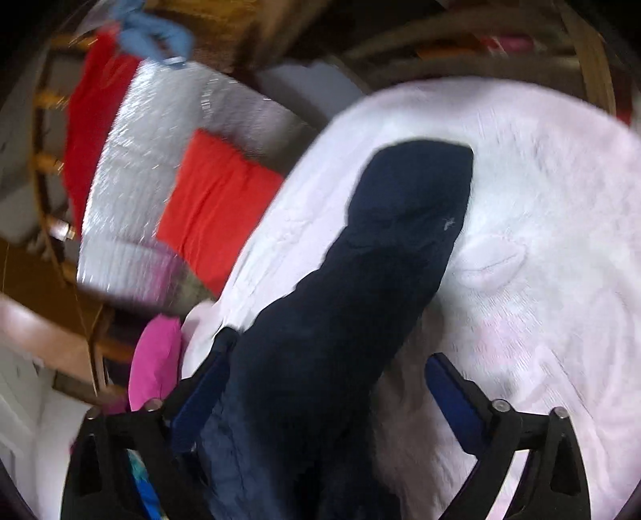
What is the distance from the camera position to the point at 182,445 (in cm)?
6.2

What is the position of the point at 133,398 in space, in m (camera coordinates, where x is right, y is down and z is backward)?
(-0.539, 0.330, -0.475)

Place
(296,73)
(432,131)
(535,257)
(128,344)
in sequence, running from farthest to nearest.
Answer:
(128,344) > (296,73) > (432,131) > (535,257)

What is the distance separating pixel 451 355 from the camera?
0.471 feet

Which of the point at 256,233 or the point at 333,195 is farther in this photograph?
the point at 256,233

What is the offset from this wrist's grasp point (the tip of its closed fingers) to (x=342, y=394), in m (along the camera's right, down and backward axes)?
(0.009, 0.033, -0.010)

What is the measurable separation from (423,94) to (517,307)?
0.978 ft

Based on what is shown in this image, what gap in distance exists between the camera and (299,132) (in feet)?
2.211

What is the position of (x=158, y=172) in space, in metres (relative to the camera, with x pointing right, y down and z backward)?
(-0.533, -0.350, -0.599)

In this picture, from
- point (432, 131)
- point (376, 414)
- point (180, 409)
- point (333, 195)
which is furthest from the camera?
point (333, 195)

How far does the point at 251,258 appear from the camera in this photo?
19.40 inches

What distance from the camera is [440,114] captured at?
8.24 inches

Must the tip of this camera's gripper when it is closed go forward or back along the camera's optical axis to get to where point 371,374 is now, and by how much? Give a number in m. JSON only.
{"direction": "forward", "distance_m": 0.021}

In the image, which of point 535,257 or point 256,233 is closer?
point 535,257

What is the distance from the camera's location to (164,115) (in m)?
0.488

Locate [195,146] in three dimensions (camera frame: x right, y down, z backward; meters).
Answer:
(-0.384, -0.399, -0.575)

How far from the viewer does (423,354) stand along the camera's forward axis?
0.160 m

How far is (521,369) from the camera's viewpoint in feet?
0.335

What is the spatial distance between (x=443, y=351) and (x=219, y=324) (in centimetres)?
52.7

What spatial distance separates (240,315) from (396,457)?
0.381 meters

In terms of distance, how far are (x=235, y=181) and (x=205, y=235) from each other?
17.6cm

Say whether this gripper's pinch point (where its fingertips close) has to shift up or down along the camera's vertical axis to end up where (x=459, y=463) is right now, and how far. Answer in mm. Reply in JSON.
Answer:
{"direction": "down", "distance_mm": 82}

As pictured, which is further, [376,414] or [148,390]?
[148,390]

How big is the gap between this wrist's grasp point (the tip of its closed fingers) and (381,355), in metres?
0.045

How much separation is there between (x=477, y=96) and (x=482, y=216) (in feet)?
0.596

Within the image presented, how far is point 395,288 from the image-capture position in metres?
0.159

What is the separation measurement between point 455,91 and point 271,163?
2.057ft
